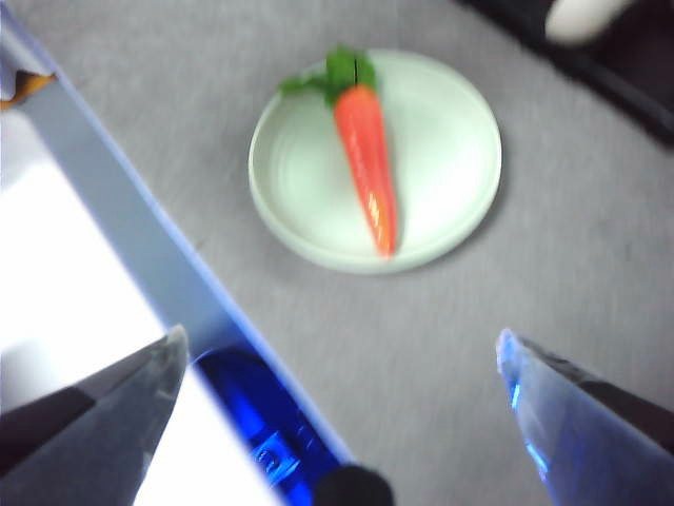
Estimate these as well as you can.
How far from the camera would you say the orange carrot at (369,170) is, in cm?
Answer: 37 cm
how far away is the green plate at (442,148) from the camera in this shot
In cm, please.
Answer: 40 cm
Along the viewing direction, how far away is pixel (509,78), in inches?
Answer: 17 in
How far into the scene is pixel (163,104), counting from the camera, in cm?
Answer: 44 cm
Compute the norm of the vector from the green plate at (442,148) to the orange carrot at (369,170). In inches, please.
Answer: 3 in
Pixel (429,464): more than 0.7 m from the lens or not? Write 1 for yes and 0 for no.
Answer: 0
